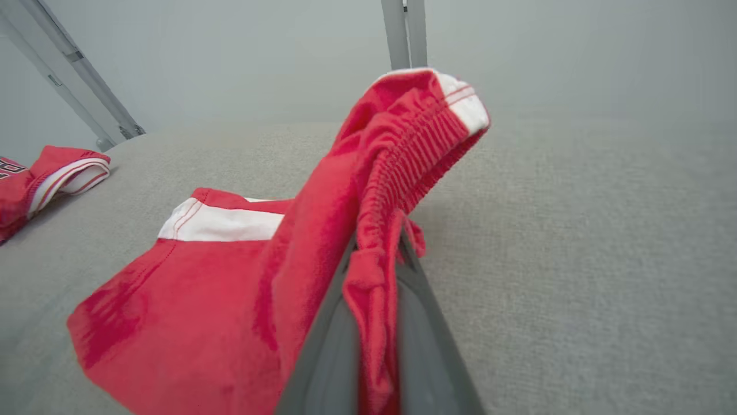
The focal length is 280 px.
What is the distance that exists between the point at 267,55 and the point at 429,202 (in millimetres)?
626

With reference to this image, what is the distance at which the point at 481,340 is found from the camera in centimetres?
15.0

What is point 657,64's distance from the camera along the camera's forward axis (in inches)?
17.07

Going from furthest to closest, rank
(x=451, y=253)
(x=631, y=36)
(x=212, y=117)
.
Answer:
(x=212, y=117) > (x=631, y=36) > (x=451, y=253)

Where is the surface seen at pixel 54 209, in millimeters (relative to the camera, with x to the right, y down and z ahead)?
(-422, 4, 362)

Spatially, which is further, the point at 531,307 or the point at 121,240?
the point at 121,240

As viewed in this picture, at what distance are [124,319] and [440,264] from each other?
0.23m

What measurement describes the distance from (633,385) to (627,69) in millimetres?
544

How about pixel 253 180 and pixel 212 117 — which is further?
pixel 212 117

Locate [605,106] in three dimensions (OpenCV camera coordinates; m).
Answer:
(0.426, -0.180, 0.502)

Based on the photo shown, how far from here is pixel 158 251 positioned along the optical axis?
242 mm

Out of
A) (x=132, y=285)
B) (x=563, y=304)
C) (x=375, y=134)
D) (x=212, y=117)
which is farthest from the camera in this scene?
(x=212, y=117)

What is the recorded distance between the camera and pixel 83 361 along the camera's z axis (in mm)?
185

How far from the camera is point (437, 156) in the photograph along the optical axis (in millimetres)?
105

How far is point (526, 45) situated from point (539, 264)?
0.46 metres

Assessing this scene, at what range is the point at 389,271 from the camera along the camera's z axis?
76 millimetres

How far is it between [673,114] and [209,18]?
3.116ft

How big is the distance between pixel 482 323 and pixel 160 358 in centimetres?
19.5

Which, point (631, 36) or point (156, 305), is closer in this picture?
point (156, 305)

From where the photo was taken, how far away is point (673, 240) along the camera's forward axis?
16.8 centimetres

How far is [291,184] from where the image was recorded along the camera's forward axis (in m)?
0.28

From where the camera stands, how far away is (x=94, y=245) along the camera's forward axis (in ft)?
0.91

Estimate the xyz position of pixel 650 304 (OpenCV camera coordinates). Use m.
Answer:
(0.149, 0.052, 0.146)
